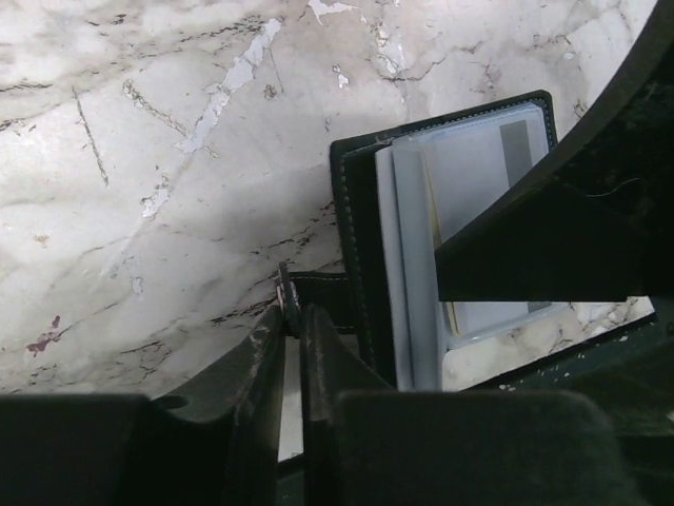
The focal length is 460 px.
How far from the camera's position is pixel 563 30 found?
0.226 meters

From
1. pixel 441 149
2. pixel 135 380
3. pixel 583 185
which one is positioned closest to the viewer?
pixel 583 185

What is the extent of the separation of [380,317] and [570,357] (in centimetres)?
17.0

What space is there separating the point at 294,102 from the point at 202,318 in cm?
8.9

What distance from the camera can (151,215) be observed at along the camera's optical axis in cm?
15.7

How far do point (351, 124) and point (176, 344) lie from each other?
0.109 meters

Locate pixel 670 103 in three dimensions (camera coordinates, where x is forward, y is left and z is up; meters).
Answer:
(0.118, -0.084, 0.038)

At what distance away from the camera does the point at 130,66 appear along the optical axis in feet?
0.490

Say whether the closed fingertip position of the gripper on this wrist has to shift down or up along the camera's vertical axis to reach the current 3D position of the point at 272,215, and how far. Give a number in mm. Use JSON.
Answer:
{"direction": "up", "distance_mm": 35}

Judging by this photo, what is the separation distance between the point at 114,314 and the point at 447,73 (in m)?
0.167

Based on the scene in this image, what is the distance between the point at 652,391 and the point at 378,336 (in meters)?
0.075

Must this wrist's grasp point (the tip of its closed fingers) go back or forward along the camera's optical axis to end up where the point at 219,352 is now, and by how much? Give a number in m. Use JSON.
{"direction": "forward", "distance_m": 0.023}

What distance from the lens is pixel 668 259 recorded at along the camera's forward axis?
14.2cm

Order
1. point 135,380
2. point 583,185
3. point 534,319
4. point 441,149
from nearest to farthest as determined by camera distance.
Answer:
point 583,185
point 135,380
point 441,149
point 534,319

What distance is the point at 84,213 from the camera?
0.486 feet

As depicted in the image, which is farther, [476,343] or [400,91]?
[476,343]

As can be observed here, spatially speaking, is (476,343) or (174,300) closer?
(174,300)

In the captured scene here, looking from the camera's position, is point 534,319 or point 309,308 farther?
point 534,319

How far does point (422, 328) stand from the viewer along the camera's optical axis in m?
0.139

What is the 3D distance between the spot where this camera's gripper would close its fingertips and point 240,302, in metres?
0.034

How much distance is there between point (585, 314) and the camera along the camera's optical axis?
25.5cm

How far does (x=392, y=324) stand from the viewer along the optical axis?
13.8cm

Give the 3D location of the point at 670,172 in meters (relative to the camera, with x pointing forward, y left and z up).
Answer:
(0.128, -0.092, 0.022)

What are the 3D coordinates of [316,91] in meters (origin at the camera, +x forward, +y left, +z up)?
(0.177, 0.008, 0.063)

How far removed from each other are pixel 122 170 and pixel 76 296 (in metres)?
0.045

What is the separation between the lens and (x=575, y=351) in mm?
256

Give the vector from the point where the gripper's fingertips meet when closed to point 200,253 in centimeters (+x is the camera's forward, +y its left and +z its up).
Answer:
(1.7, 3.7, 2.0)
